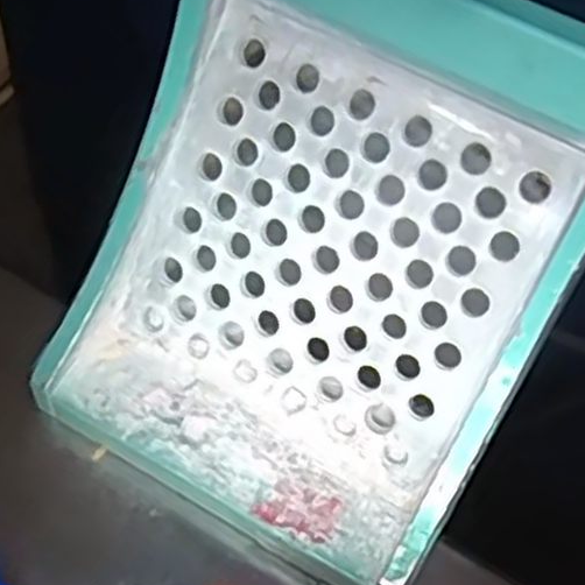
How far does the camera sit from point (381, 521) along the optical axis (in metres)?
0.146

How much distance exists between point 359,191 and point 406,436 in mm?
41

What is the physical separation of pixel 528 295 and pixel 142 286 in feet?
0.220

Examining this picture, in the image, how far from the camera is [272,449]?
0.494 ft

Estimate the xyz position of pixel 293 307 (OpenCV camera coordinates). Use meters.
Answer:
(0.000, 0.002, 0.151)

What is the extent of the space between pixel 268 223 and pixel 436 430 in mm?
44

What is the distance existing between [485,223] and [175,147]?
0.054 m

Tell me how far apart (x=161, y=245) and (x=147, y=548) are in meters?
0.052

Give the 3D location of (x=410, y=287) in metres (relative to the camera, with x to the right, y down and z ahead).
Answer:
(0.019, -0.001, 0.143)

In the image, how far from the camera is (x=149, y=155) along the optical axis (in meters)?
0.152

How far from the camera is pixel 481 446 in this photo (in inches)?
5.46

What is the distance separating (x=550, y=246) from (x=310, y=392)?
0.153 feet

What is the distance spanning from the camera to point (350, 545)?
14.4 centimetres

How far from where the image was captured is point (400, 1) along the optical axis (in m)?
0.133

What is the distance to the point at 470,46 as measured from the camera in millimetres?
130

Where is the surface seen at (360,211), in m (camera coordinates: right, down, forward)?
(0.011, -0.013, 0.144)

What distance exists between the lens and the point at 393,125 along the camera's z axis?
14.0cm

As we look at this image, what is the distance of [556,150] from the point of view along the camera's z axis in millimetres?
131
